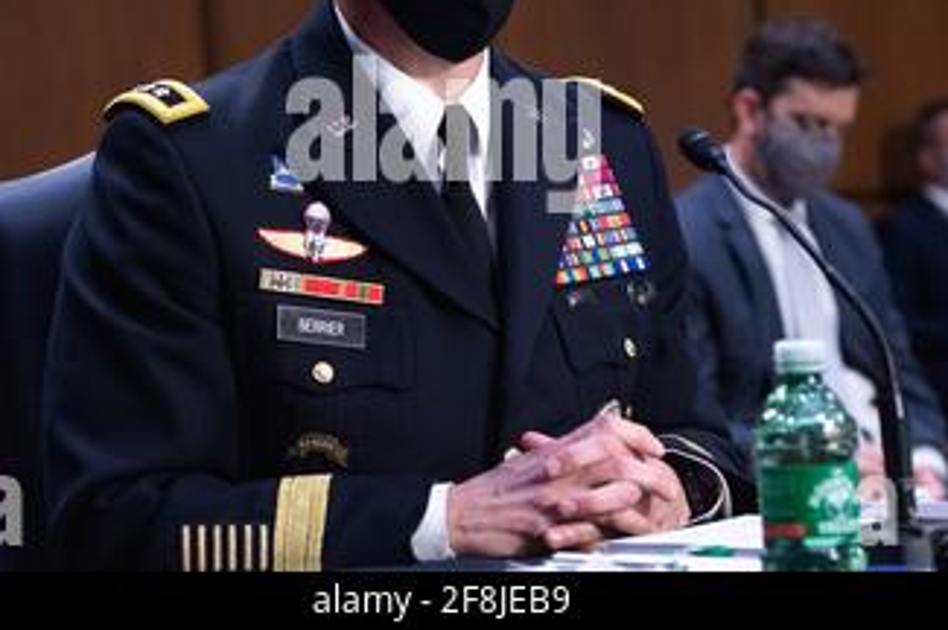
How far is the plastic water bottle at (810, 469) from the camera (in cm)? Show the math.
Edge pixels: (798, 339), (814, 569)
Actual size ≈ 20.3 cm
Size in the image = √((814 - 798)² + (569 - 339)²) = 231 px
Focal length ≈ 4380 px
Depth = focal length × actual size / size in the image = 4380 × 20.3 / 231 = 384.9 cm
